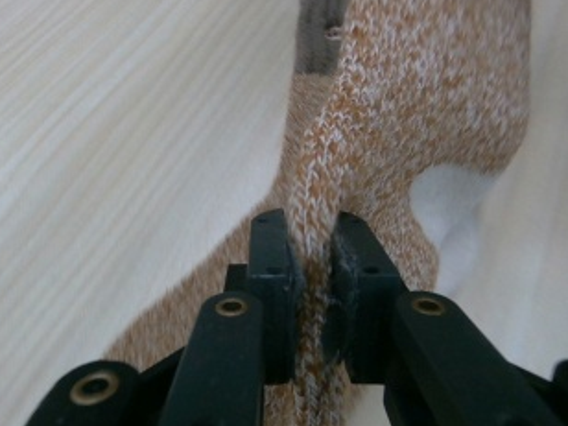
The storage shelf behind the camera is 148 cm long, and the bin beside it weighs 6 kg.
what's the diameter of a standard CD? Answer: 120 mm
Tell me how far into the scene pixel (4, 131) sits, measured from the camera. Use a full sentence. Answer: As far as I can tell, pixel (4, 131) is 212mm from the camera.
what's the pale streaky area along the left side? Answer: a light wood-grain surface
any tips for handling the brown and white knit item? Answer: grip it softly, don't snag the knit
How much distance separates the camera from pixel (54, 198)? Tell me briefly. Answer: In this image, the depth of pixel (54, 198) is roughly 199mm.
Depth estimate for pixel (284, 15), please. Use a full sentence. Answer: The distance between the camera and pixel (284, 15) comes out to 269mm.
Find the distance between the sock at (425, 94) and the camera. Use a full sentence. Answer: From the viewpoint of this photo, the sock at (425, 94) is 97mm away.
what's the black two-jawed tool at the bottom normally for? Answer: It's used to grab and hold things.
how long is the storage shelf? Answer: The storage shelf is 148 cm long.
